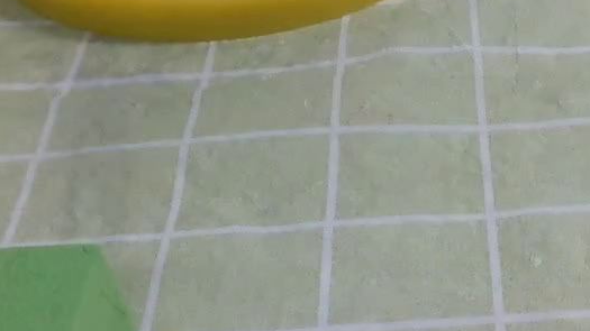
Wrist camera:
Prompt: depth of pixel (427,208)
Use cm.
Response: 30.4

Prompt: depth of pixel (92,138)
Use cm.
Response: 35.3

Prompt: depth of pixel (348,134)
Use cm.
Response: 33.3

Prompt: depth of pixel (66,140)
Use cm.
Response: 35.4

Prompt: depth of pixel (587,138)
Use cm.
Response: 31.6

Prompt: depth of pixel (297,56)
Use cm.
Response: 37.2

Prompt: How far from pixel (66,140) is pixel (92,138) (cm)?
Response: 0.9

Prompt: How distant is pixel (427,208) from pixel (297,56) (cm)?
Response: 9.4

